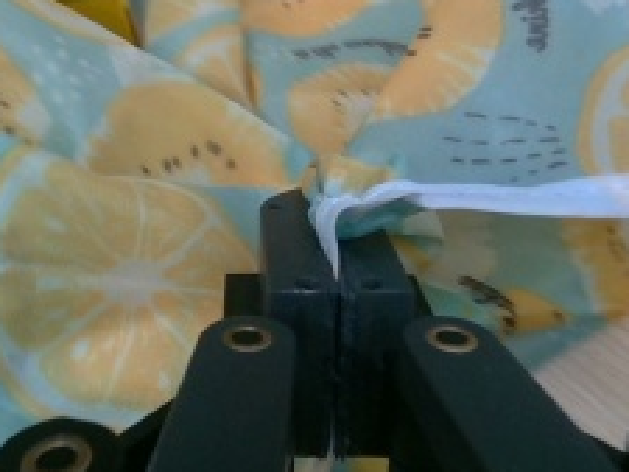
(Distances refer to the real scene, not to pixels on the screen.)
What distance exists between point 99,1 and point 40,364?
9.2cm

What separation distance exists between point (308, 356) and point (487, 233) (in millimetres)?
50

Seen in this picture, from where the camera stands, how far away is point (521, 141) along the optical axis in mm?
126

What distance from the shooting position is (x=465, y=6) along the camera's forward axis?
137 millimetres

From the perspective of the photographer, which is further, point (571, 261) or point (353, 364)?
point (571, 261)

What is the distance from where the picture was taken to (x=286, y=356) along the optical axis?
69 mm

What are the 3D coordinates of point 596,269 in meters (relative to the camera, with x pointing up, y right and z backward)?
(-0.006, 0.052, -0.119)

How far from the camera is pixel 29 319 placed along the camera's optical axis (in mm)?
116

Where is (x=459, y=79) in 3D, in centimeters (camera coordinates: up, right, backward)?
(3.4, 3.1, -13.2)

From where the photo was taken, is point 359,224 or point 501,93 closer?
point 359,224

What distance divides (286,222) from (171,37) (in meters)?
0.08

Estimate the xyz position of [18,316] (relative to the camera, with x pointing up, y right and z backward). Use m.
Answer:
(-0.016, -0.058, -0.115)

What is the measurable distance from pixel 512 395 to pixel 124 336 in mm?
81

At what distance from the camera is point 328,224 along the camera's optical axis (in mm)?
94

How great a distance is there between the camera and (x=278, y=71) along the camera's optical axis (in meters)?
0.16

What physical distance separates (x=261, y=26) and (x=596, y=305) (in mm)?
109

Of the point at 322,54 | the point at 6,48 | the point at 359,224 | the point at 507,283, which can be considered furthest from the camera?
the point at 322,54

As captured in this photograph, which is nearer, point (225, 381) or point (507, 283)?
point (225, 381)

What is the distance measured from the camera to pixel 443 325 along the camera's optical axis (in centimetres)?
7.6

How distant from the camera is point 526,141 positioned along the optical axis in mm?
127

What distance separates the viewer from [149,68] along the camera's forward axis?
138 mm

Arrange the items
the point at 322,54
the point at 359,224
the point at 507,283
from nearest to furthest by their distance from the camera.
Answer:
the point at 359,224
the point at 507,283
the point at 322,54
